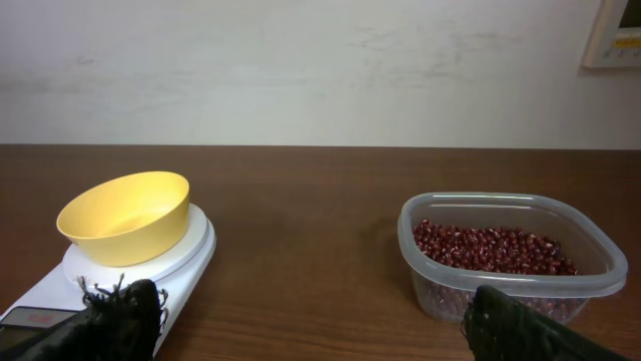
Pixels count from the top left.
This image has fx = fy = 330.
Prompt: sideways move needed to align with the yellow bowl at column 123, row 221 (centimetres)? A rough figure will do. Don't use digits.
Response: twenty-two centimetres left

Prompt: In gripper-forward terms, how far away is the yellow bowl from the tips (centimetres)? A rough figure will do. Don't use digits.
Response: twenty-four centimetres

